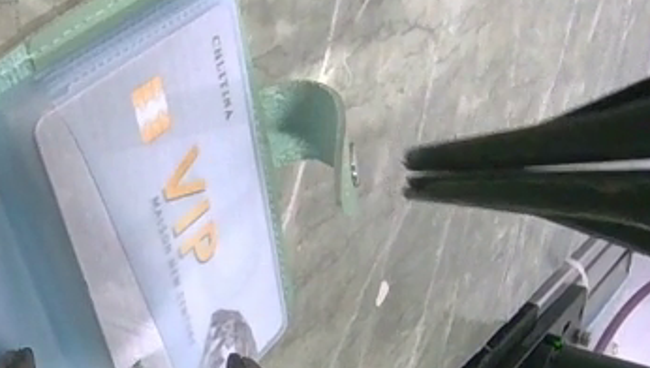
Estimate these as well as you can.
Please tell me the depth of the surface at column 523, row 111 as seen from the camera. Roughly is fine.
Around 0.40m.
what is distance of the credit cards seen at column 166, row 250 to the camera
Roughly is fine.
The depth is 0.16m.
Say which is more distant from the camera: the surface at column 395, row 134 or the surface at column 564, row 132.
The surface at column 395, row 134 is farther.
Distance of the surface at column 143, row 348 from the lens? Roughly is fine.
That's 0.16m.
